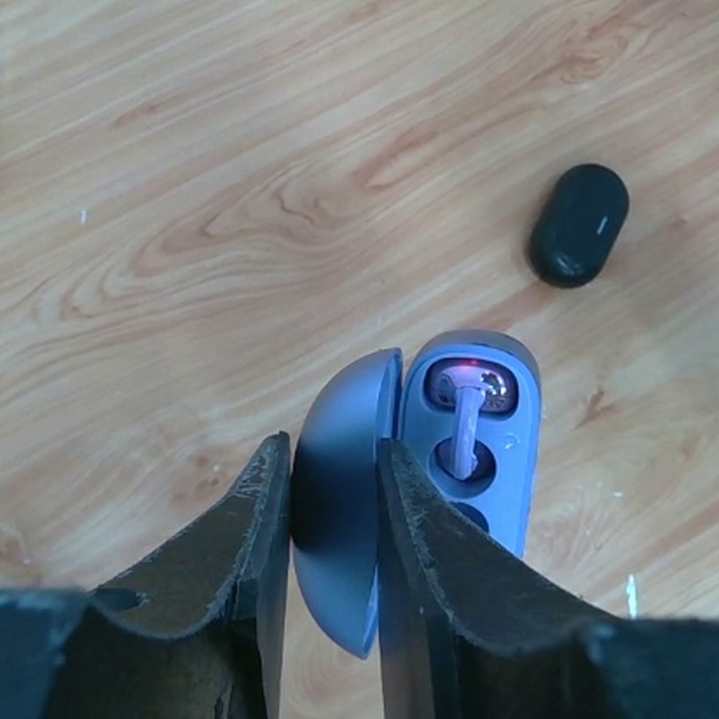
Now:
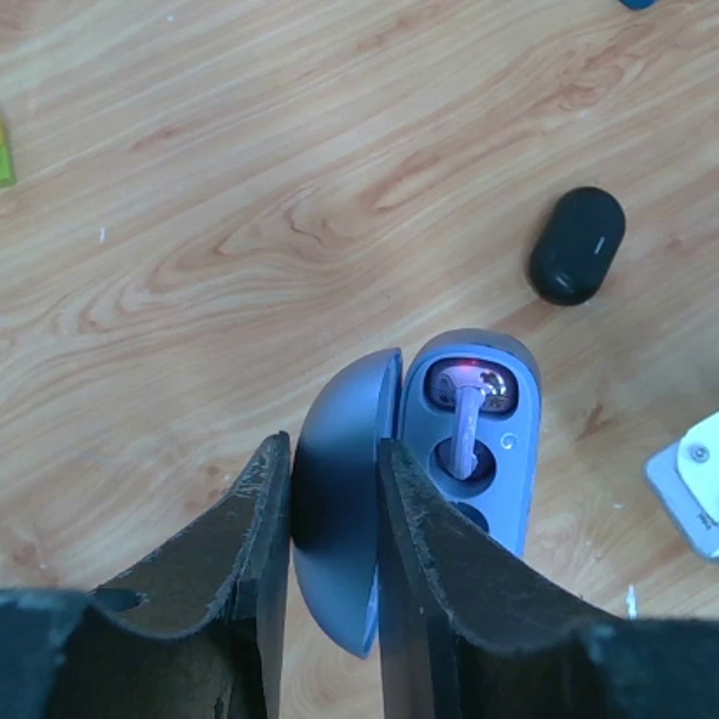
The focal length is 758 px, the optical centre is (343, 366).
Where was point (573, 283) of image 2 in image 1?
[574, 265]
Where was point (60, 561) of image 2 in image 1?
[44, 556]
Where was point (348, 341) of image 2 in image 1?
[341, 325]
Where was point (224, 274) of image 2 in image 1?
[211, 257]
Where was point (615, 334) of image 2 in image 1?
[617, 317]
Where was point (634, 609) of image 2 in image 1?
[633, 602]
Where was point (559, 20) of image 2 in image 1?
out of view
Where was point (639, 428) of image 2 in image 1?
[641, 414]
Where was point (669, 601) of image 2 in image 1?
[668, 591]
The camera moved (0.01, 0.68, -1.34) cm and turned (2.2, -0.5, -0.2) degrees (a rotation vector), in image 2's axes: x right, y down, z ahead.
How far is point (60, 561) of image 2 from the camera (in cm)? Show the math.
Same point in image 1: (44, 556)
Lens distortion: small
With the camera's turn undone = (44, 556) rotated by (-2.2, 0.5, 0.2) degrees = (48, 585)
Disparity in y = 585 - 561 = 24 px
Pixels from centre = 585 - 366 = 219 px
Depth = (focal length * move down - pixels from centre * move ahead) / disparity = (758 * 0.68 - 219 * (-1.34)) / 24 = (515.44 - (-293.46)) / 24 = 808.9 / 24 = 33.7 cm
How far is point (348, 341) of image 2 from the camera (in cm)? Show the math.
Same point in image 1: (341, 325)
Lens distortion: small
With the camera's turn undone = (341, 325) rotated by (-2.2, 0.5, 0.2) degrees = (348, 354)
Disparity in y = 354 - 341 = 13 px
Pixels from centre = 354 - 366 = -12 px
Depth = (focal length * move down - pixels from centre * move ahead) / disparity = (758 * 0.68 - (-12) * (-1.34)) / 13 = (515.44 - 16.08) / 13 = 499.36 / 13 = 38.4 cm
